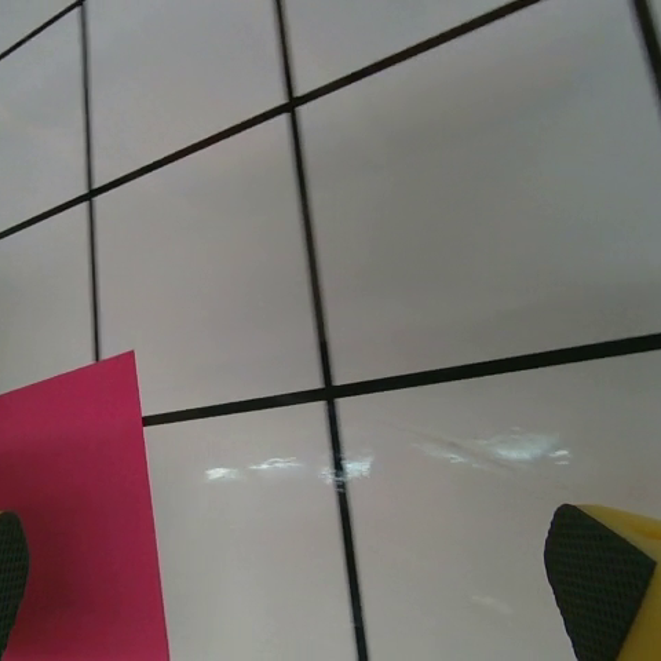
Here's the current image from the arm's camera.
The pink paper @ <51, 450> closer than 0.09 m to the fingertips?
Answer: no
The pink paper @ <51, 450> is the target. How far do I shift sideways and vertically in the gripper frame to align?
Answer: 0.096 m left / 0.073 m down
